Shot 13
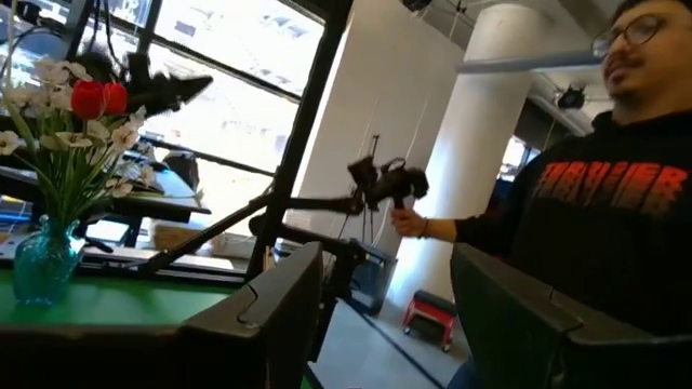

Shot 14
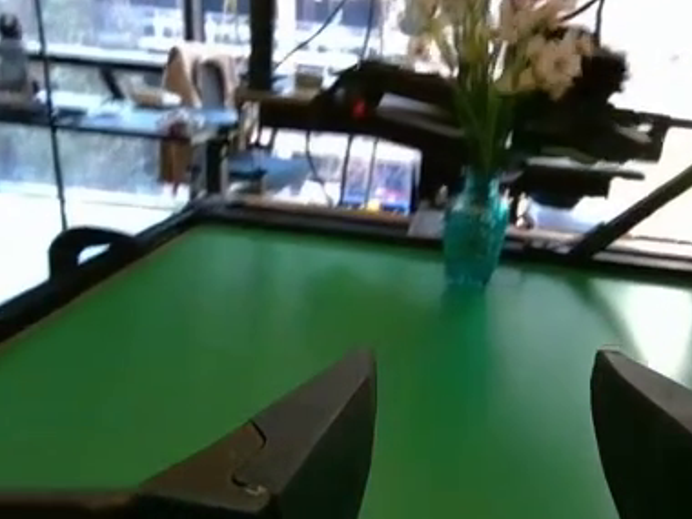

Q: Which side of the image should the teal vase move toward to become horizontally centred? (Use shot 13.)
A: right
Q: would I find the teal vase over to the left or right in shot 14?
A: right
